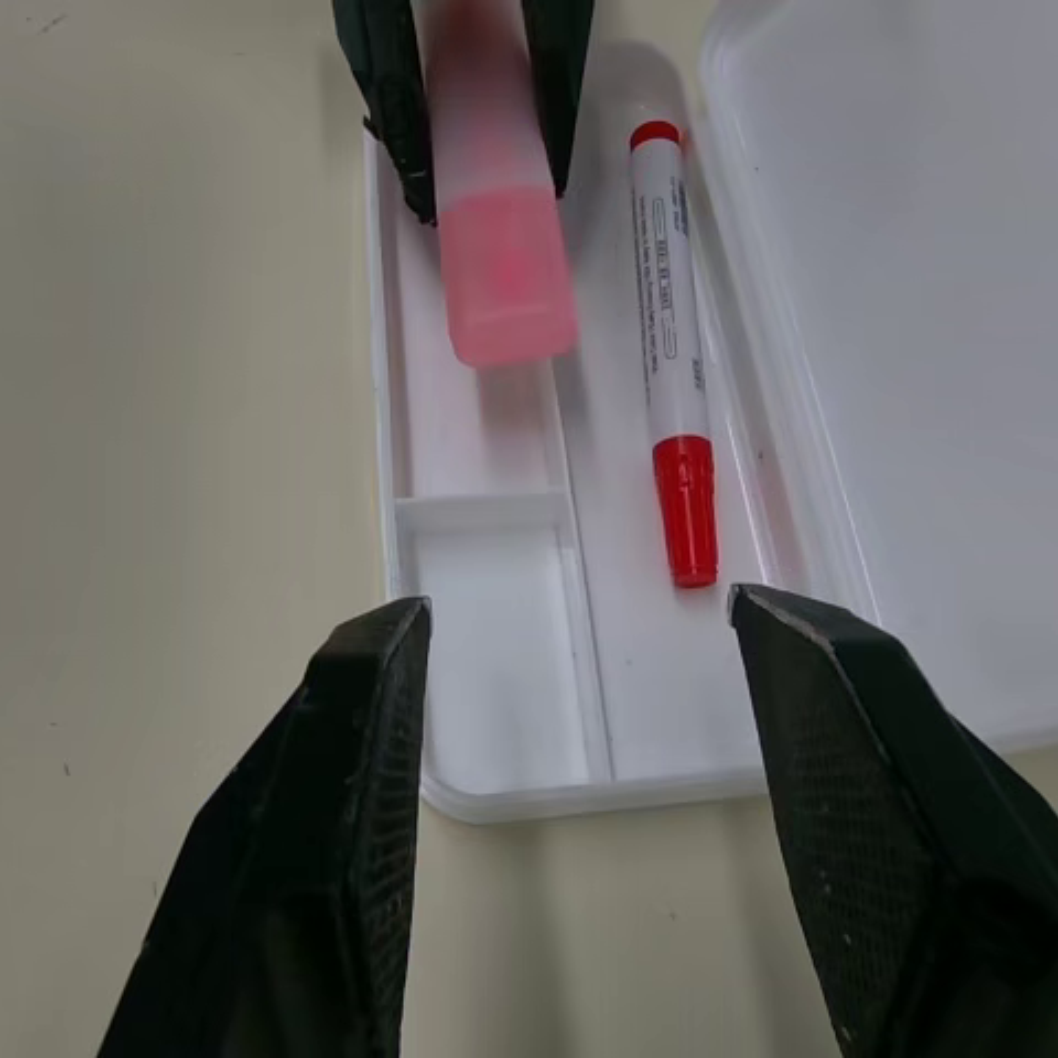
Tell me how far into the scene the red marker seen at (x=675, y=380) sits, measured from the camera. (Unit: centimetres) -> The camera is 20.1 cm from the red marker seen at (x=675, y=380).
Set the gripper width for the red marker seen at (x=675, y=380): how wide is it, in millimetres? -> About 13 mm, judging by the image.
